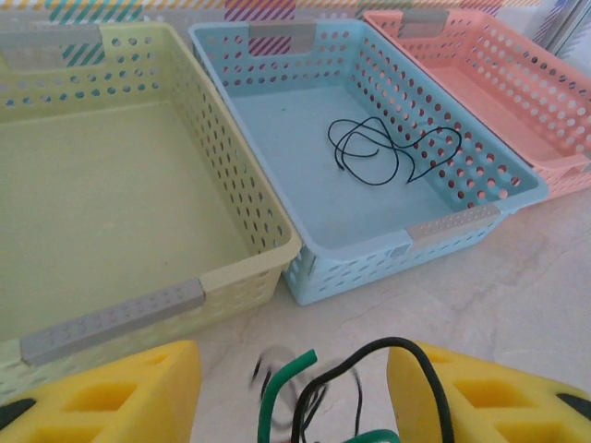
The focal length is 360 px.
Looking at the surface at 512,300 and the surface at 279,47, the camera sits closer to the surface at 512,300.
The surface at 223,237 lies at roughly 11.7in from the camera.
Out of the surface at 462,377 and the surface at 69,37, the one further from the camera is the surface at 69,37.
